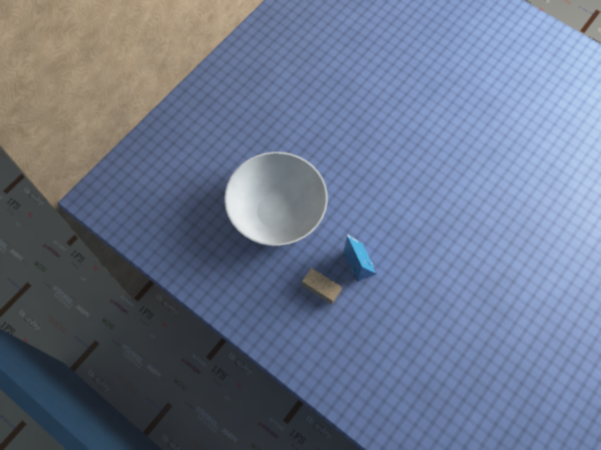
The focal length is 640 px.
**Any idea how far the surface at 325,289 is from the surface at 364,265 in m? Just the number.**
0.083

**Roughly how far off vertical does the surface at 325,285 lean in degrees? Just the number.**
90

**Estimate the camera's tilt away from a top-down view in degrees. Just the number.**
22

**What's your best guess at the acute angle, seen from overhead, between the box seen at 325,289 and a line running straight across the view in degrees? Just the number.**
33

